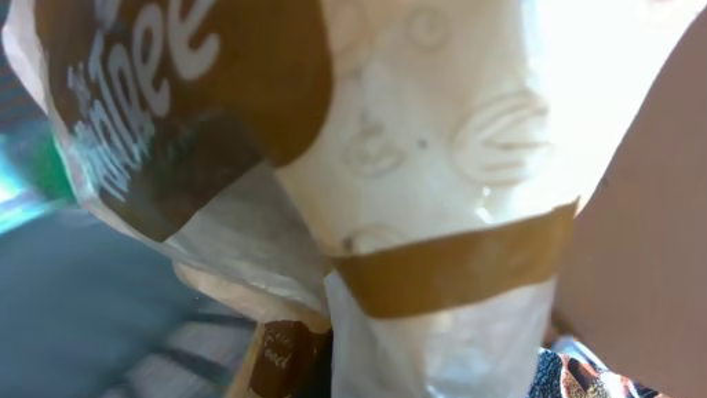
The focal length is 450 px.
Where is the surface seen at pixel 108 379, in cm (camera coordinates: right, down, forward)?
(-20.5, 15.2, 38.6)

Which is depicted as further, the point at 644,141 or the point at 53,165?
the point at 644,141

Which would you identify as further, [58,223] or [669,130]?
[669,130]

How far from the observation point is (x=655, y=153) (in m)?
0.460

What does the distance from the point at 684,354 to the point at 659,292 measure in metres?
0.098

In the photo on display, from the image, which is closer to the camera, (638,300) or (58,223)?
(58,223)

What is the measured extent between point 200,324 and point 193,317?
13mm

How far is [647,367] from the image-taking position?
1.999ft

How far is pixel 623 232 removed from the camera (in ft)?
1.749

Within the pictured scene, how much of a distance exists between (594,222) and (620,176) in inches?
3.10

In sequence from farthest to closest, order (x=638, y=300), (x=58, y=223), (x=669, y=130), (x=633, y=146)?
(x=638, y=300) > (x=633, y=146) > (x=669, y=130) > (x=58, y=223)

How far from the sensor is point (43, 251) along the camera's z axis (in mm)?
392

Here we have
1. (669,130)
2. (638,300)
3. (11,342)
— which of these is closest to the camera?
(11,342)

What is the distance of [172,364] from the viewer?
1.277 ft

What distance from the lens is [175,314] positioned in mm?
421

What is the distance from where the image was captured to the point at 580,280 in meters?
0.620

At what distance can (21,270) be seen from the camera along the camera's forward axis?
382mm

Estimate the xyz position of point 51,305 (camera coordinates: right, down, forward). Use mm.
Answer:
(-251, 89, 385)

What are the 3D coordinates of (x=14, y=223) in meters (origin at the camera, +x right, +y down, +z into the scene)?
(-0.272, 0.020, 0.372)

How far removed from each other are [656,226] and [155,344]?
545 mm

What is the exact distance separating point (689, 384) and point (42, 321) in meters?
0.746

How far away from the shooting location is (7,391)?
1.178 ft

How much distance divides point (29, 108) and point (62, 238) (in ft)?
0.372
